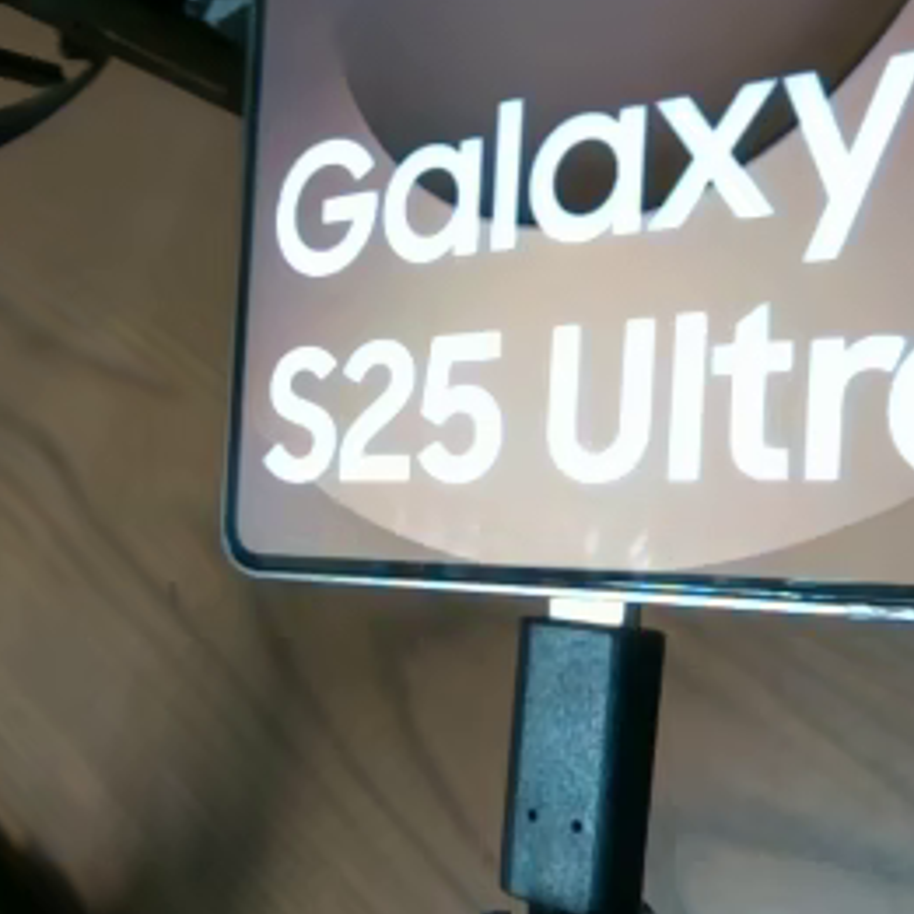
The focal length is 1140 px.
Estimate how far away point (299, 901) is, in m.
0.36
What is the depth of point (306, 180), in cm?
10.2
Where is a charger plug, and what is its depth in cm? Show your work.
Position in the image: (579, 754)
Edges: (508, 776), (651, 787)
Span in the image = √((651 - 508)² + (787 - 776)²) = 143 px
Real span ≈ 1.2 cm
Depth = focal length × real span / span in the image = 1140 × 1.2 / 143 = 9.6 cm
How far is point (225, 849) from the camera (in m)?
0.38
